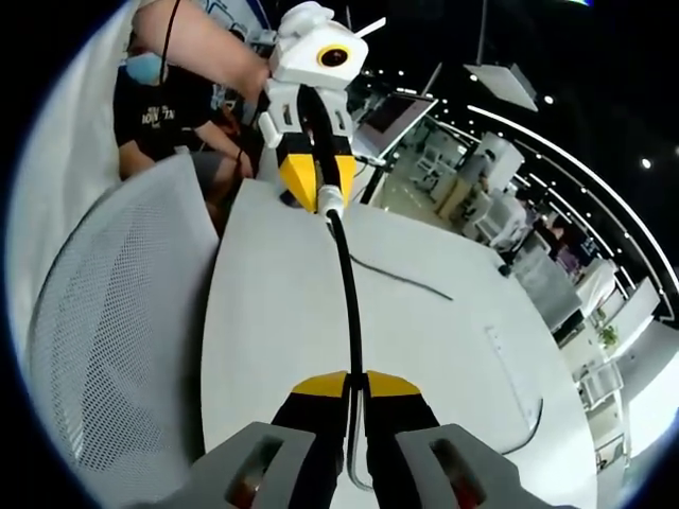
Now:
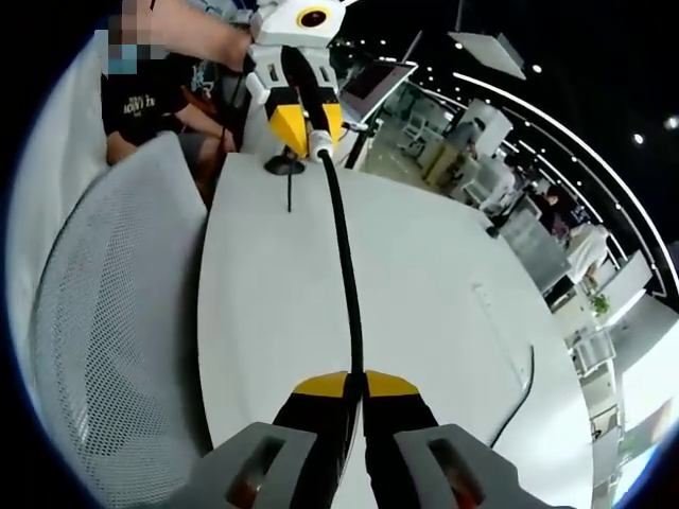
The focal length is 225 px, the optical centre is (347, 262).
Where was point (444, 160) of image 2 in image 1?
[456, 194]
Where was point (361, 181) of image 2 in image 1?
[374, 219]
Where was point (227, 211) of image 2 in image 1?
[240, 239]
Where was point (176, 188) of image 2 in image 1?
[189, 211]
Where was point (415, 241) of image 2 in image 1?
[427, 281]
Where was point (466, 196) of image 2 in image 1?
[477, 232]
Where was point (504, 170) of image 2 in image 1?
[515, 204]
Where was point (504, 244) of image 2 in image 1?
[515, 283]
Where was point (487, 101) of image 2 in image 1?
[500, 134]
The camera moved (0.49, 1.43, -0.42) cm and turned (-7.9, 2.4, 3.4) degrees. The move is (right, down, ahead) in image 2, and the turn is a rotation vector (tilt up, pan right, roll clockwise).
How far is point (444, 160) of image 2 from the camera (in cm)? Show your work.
Match in image 1: (456, 194)
Lens distortion: too large to triangulate
Estimated depth ≈ 305.8 cm
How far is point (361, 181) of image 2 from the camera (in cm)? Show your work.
Match in image 1: (374, 219)
Lens distortion: small
Corrected for the turn = (374, 219) rotated by (7.9, -2.4, -3.4) degrees = (362, 185)
Disparity in y = 185 - 181 = 4 px, too small to triangulate
Estimated depth ≈ 61.9 cm
